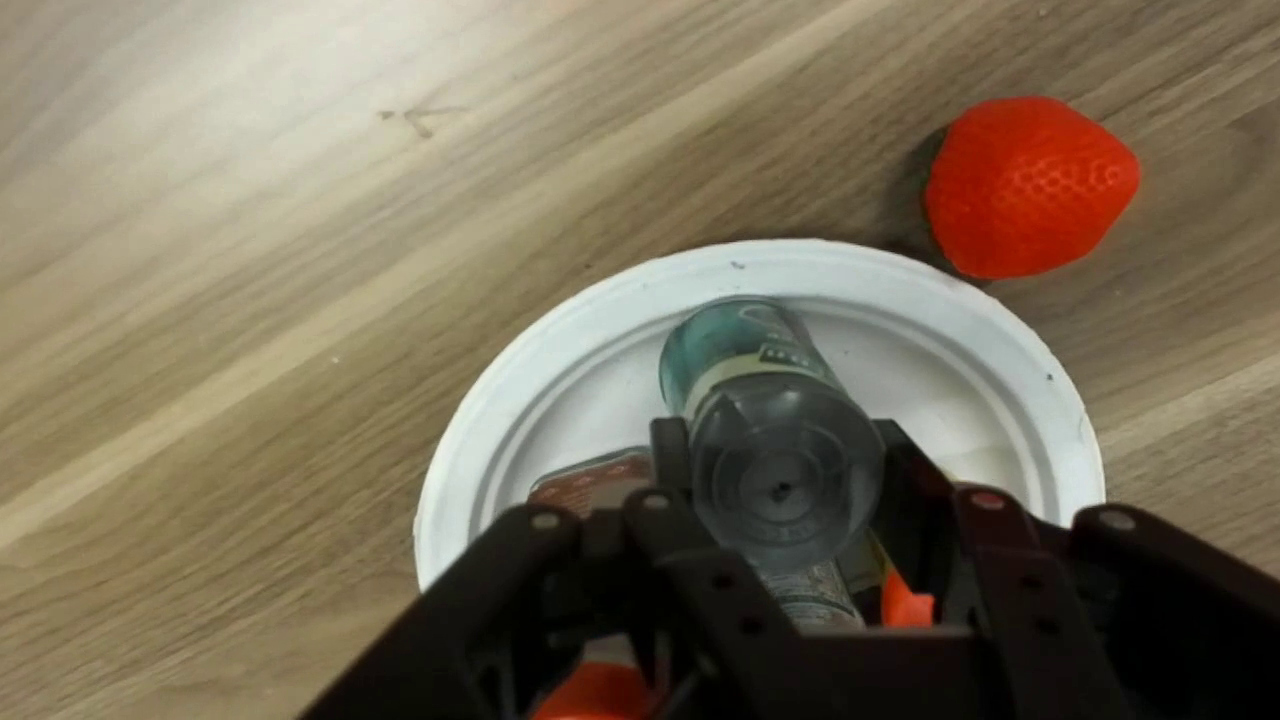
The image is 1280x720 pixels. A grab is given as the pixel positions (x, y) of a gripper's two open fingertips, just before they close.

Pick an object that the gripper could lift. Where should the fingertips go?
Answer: [[940, 300], [1052, 50]]

